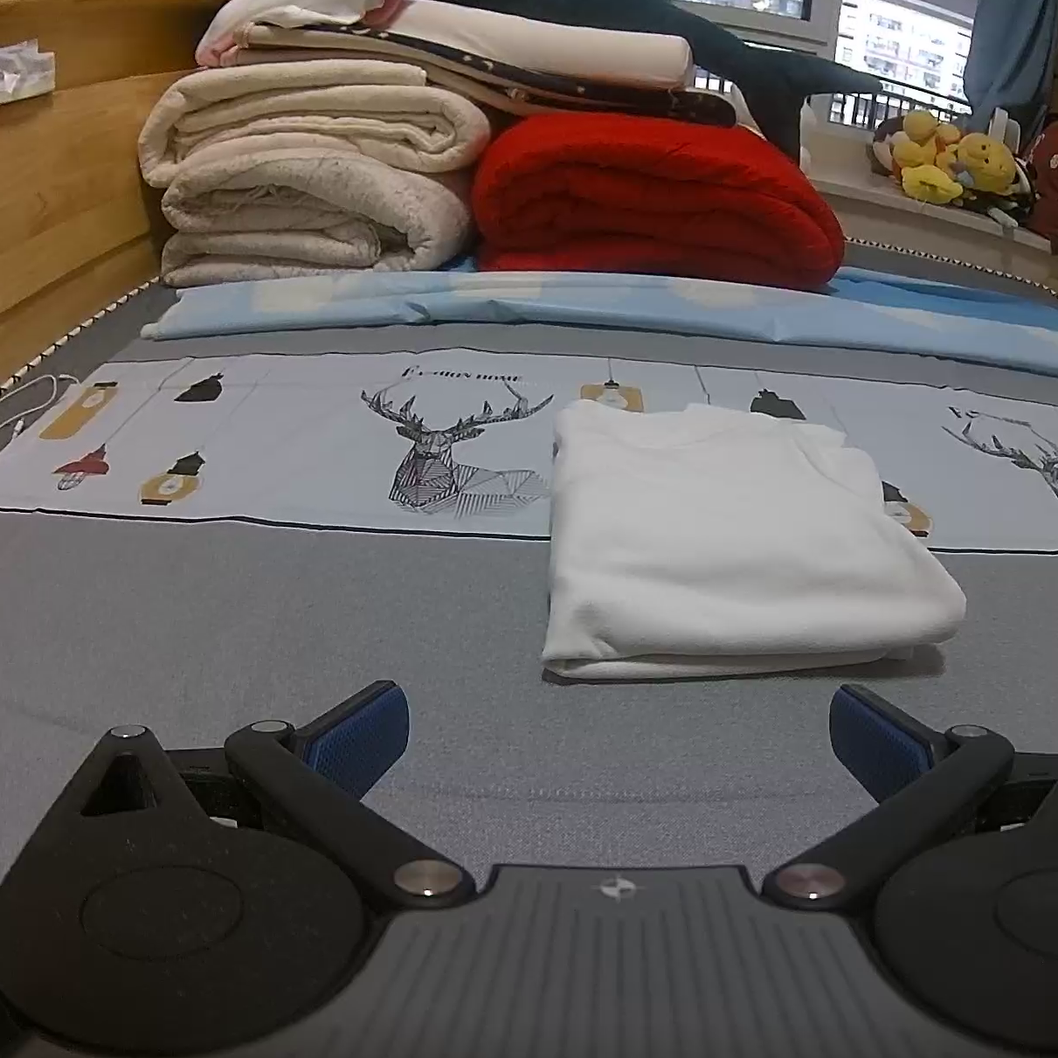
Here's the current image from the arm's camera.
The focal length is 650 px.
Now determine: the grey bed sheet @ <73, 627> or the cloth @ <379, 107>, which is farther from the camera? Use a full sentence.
In terms of distance to the camera, between the grey bed sheet and the cloth @ <379, 107> the larger belongs to the cloth.

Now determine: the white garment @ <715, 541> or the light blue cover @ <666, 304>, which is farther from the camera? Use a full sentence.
In terms of distance to the camera, between the white garment @ <715, 541> and the light blue cover @ <666, 304> the larger belongs to the light blue cover.

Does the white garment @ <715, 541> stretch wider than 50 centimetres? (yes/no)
No.

